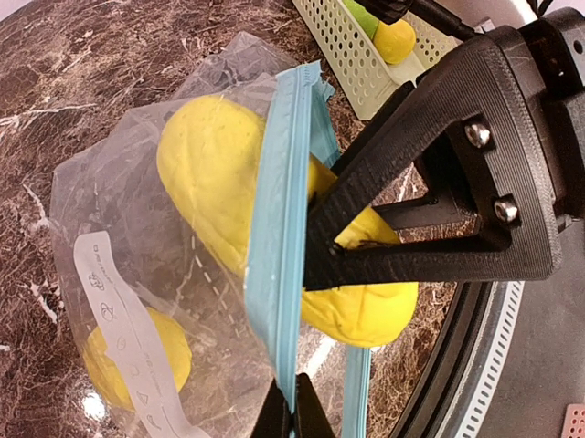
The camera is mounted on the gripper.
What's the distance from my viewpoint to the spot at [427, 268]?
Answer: I'd say 8.0 centimetres.
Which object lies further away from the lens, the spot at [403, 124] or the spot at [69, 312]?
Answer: That would be the spot at [69, 312].
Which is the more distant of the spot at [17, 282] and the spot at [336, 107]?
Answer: The spot at [336, 107] is the more distant one.
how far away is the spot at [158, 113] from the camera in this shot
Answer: Close to 27.4 centimetres.
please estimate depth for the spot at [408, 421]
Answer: Close to 24.6 centimetres.
